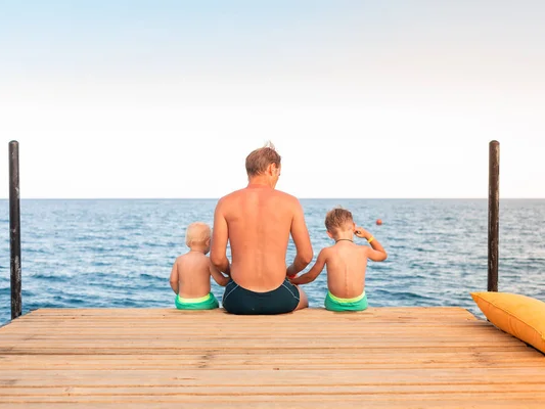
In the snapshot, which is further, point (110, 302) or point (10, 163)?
point (110, 302)

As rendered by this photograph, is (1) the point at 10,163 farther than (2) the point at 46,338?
Yes

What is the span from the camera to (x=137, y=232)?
153 feet

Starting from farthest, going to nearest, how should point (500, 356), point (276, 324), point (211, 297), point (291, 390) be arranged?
point (211, 297) > point (276, 324) > point (500, 356) > point (291, 390)

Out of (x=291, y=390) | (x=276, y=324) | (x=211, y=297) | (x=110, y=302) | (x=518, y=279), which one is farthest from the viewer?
(x=518, y=279)

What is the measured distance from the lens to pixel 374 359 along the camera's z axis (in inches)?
131

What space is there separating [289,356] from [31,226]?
192 feet

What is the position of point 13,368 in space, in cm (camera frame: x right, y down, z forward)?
(-149, 95, 321)

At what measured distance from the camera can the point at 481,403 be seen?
2.62 m

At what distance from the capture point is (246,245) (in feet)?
14.6

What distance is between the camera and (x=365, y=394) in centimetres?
274

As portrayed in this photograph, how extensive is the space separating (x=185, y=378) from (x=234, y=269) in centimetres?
161

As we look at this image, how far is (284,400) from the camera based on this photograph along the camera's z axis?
266 centimetres

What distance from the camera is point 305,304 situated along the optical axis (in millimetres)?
4950

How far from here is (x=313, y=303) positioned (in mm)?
17283

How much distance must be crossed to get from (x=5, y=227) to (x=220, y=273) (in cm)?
5310

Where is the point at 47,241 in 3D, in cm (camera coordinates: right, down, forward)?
(-1601, 266, 3966)

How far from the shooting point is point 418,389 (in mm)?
2804

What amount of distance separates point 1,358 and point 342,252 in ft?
8.80

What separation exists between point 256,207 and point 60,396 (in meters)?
2.11

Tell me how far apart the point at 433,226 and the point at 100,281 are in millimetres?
37547

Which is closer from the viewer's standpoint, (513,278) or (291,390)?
(291,390)

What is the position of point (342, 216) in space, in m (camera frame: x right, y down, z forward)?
(0.61, 0.10, 4.83)
